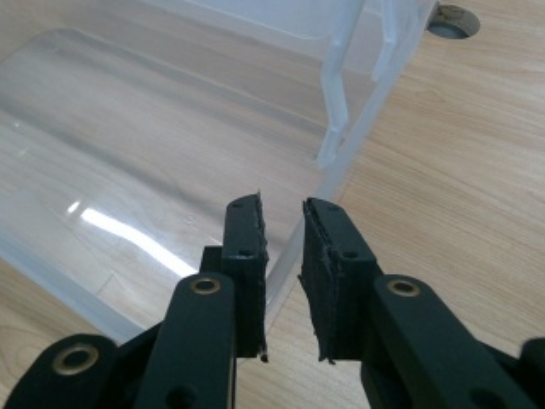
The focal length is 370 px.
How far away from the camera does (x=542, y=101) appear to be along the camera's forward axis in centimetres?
28.6

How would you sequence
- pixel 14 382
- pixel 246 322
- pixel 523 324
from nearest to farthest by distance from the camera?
pixel 246 322, pixel 14 382, pixel 523 324

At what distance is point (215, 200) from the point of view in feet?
0.77

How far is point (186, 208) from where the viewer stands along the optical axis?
0.761ft

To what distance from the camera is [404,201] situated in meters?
0.24

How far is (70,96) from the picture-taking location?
0.927 ft

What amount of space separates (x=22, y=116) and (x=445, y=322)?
315 millimetres

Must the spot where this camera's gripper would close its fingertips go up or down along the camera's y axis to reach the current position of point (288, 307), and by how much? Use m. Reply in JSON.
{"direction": "down", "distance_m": 0.049}

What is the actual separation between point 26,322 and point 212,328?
0.19 m

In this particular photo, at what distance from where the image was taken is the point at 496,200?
240mm

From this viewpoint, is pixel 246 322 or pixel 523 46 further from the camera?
pixel 523 46

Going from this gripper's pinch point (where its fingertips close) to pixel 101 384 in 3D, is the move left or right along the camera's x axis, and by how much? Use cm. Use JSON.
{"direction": "left", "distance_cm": 2.6}

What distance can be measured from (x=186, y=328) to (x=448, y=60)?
0.33 meters

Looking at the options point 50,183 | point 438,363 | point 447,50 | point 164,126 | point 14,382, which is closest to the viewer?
point 438,363

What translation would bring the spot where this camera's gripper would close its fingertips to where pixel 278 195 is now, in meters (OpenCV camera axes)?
(0.002, -0.012, 0.125)

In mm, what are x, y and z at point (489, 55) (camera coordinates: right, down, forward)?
(177, -122, 313)

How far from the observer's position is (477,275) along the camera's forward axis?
0.702 ft

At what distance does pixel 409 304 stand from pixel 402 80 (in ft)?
0.88

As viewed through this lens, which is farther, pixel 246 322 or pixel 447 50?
pixel 447 50

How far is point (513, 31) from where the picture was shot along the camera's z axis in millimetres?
330

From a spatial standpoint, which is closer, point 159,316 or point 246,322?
point 246,322

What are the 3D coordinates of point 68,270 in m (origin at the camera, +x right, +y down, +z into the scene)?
(-0.119, 0.038, 0.209)

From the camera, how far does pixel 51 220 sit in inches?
8.89

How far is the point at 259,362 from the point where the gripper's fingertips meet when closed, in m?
0.10

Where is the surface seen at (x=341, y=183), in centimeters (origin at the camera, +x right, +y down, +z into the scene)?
(4.5, -1.4, 24.5)

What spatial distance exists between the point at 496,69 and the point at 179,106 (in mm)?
253

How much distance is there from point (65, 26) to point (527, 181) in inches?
15.54
